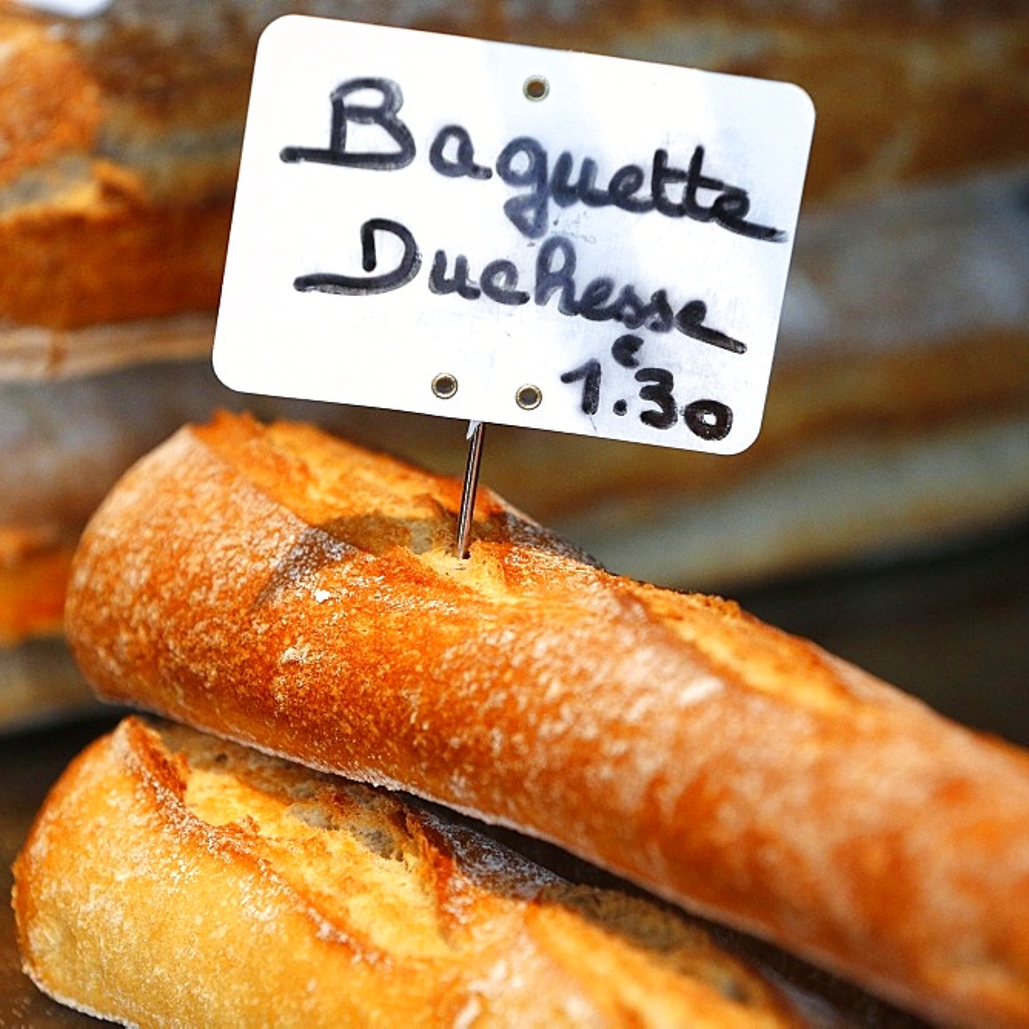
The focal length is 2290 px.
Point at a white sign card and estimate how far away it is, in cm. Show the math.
Pixel: (509, 233)
Opposite edges: (236, 205), (786, 265)
Size in pixels = sqrt((786 - 236)^2 + (265 - 205)^2) = 553 px
True size: about 10.2 cm
Depth = focal length * true size / size in pixels = 2290 * 10.2 / 553 = 42.2 cm
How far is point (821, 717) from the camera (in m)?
0.369
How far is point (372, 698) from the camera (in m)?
0.417
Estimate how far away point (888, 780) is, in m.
0.357
